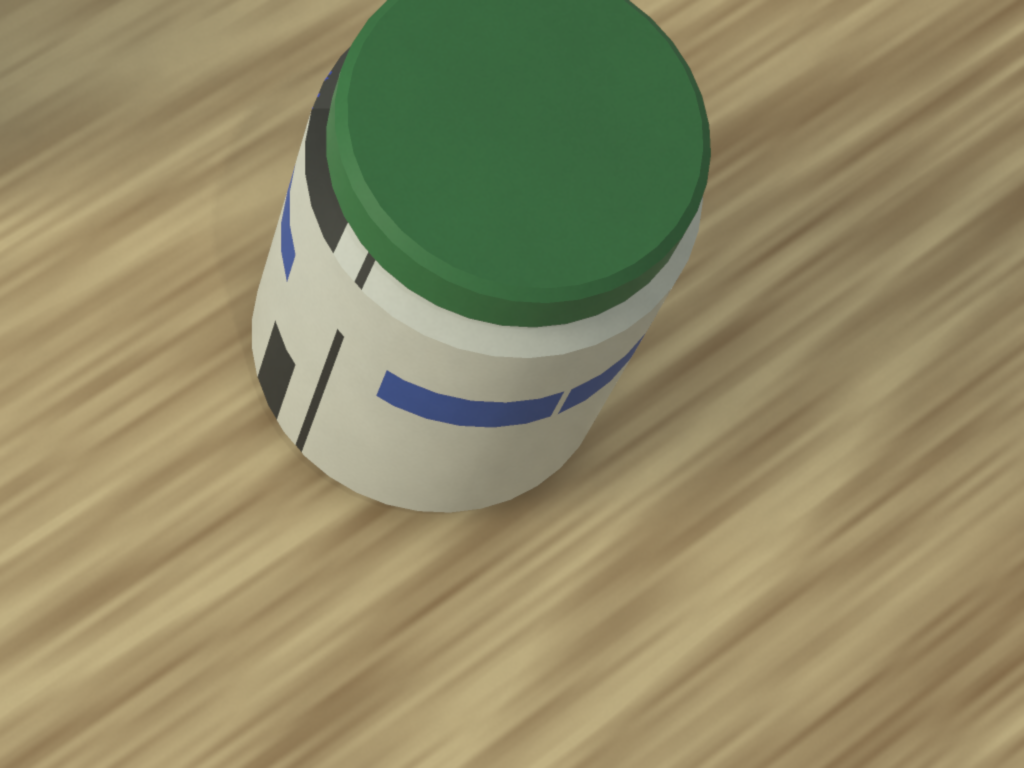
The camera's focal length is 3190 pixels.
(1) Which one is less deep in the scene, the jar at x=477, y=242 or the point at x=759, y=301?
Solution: Between the jar at x=477, y=242 and the point at x=759, y=301, the one closer to the camera is the jar at x=477, y=242.
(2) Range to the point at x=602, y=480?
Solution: From where the picture was taken, the point at x=602, y=480 is about 67.3 cm away.
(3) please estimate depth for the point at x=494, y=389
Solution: The point at x=494, y=389 sits 59.6 cm from the camera.
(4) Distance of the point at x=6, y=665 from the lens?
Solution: Relative to the camera, the point at x=6, y=665 sits at a depth of 63.2 cm.
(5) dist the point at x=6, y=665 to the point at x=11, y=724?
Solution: The distance from the point at x=6, y=665 to the point at x=11, y=724 is 1.2 cm.
